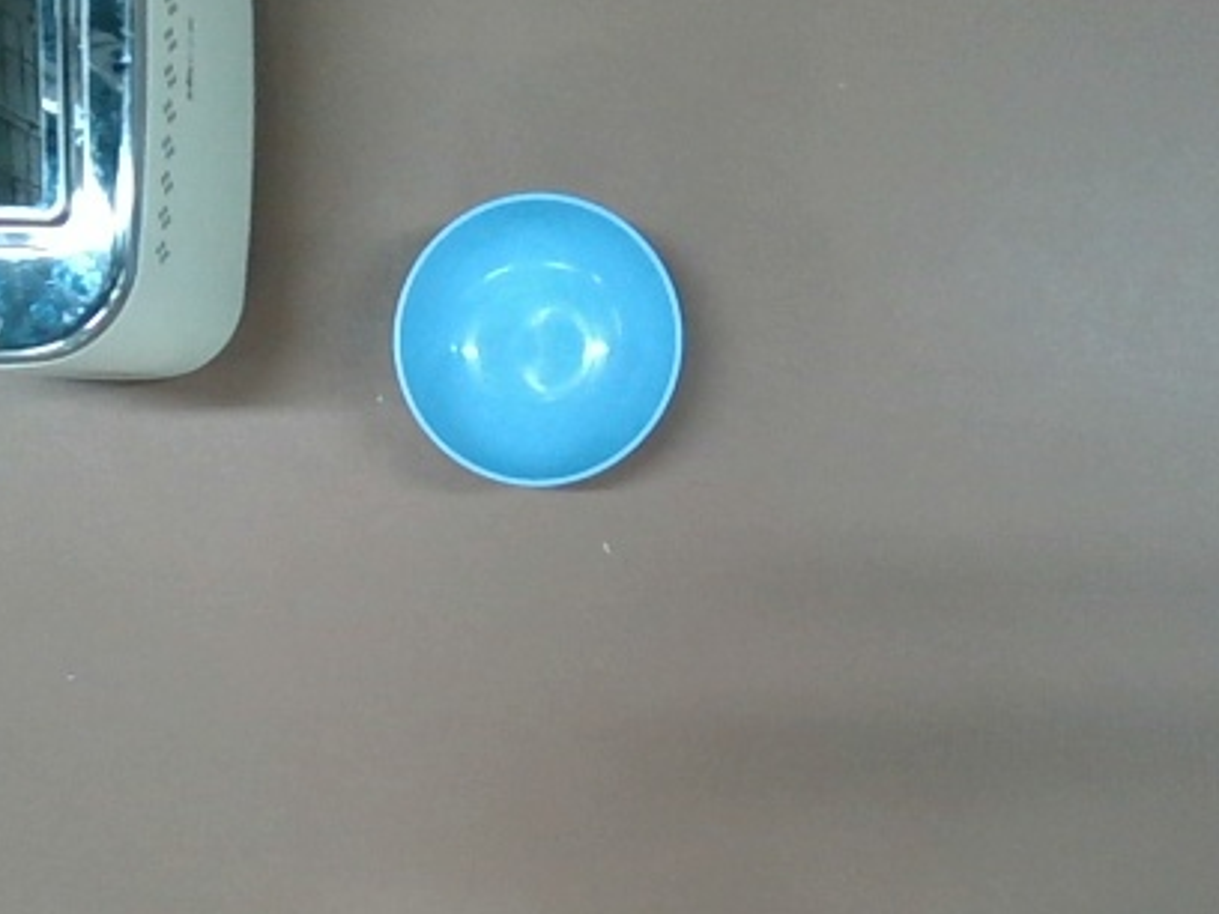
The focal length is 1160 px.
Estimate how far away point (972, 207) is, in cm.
57.1
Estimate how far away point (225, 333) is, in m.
0.559
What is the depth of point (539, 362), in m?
0.576
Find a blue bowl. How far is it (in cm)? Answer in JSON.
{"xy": [539, 318], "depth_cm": 57.2}
